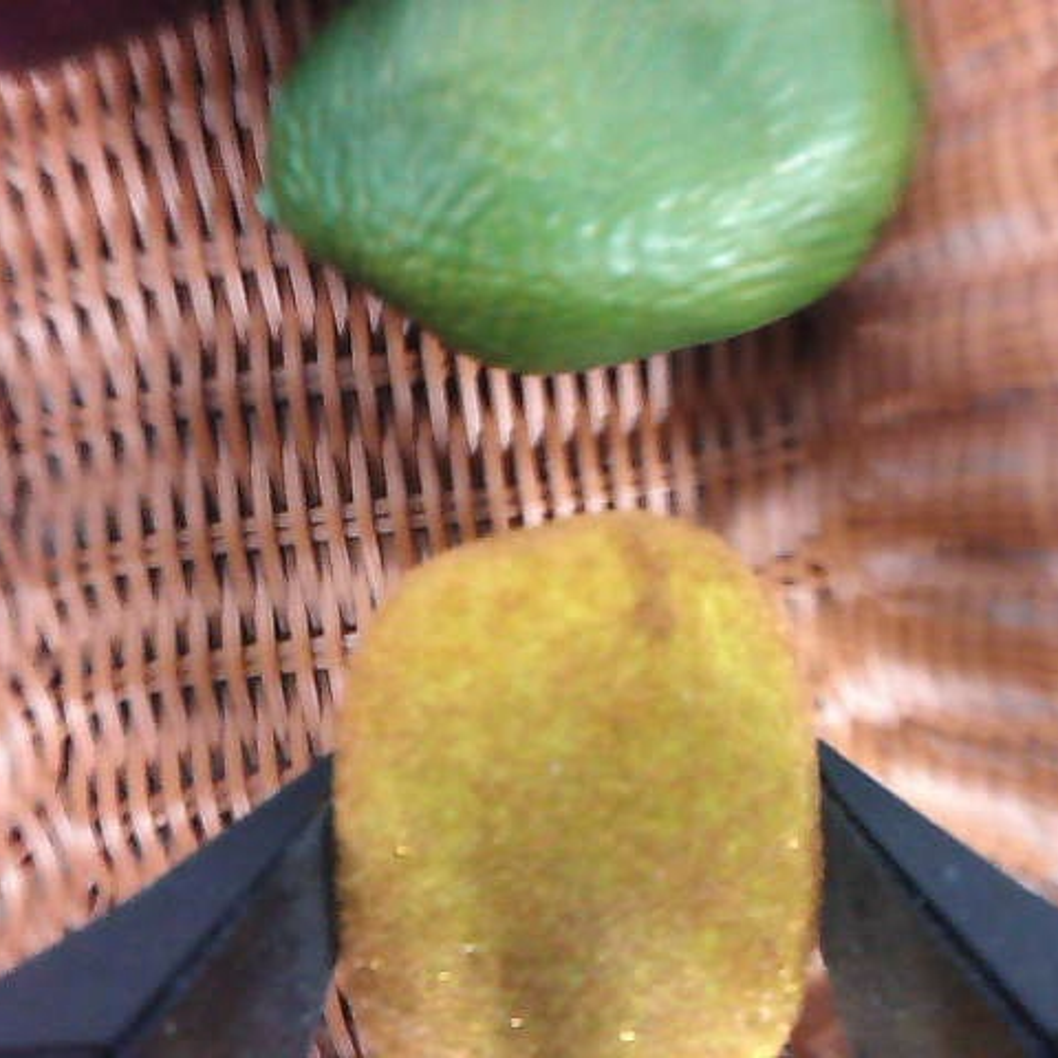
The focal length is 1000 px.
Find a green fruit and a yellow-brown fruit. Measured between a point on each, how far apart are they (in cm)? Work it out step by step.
Green fruit: at (589, 168), depth ≈ 12.0 cm
Yellow-brown fruit: at (576, 792), depth ≈ 9.3 cm
Difference in the image plane ≈ 6.8 cm
Depth difference = 12.0 − 9.3 = 2.7 cm
Distance = √(difference in the image plane² + depth difference²) = √(6.8² + 2.7²) = 7.3 cm
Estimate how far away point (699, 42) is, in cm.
11.9
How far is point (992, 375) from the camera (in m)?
0.130
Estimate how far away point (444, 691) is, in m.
0.097
